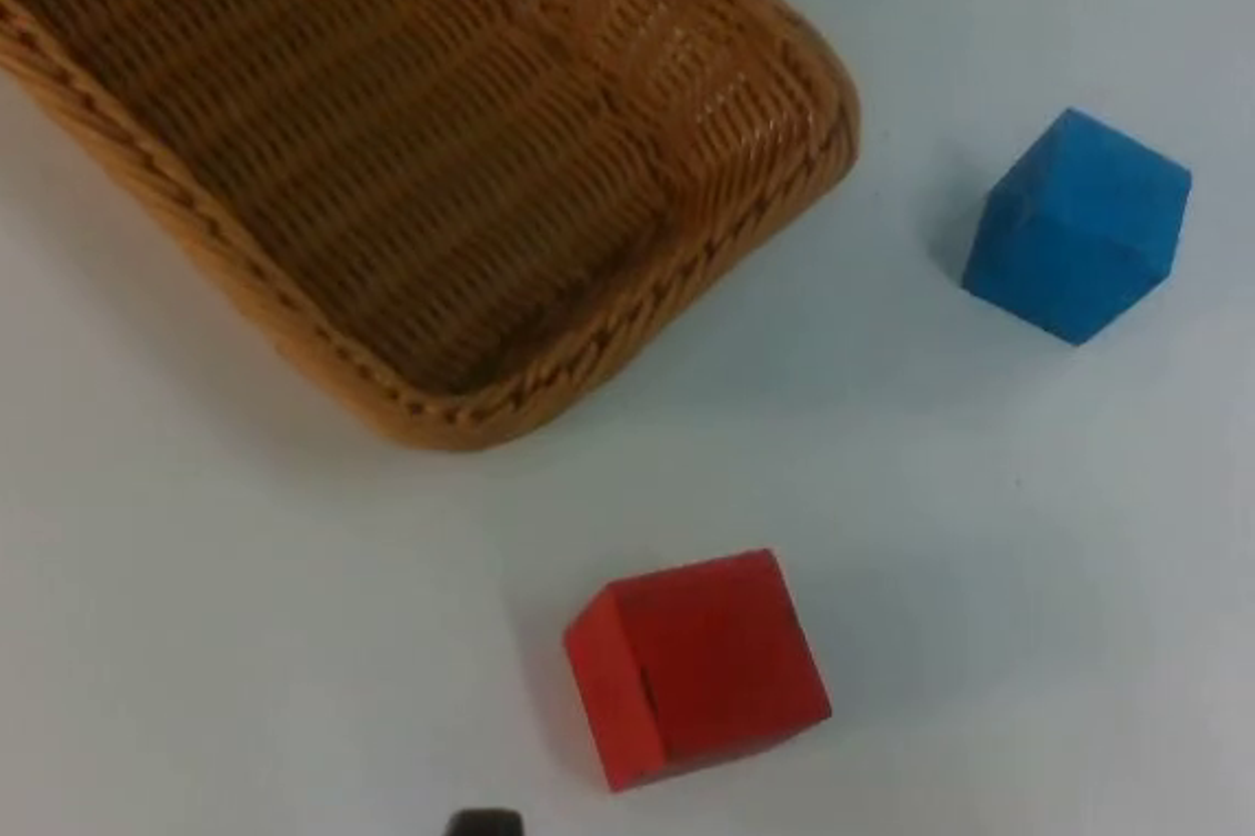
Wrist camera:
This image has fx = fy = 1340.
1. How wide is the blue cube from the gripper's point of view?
6.6 centimetres.
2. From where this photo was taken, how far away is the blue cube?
43.5 centimetres.
